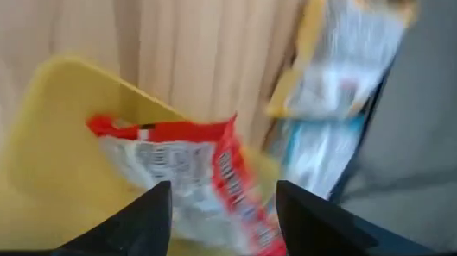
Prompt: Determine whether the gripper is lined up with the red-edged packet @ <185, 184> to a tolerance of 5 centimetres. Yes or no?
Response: Yes

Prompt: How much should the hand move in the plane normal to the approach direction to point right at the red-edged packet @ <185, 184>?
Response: Go 2.0 centimetres to the left and 2.5 centimetres down.

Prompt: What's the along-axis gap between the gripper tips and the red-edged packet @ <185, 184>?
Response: Estimated 4.9 centimetres.

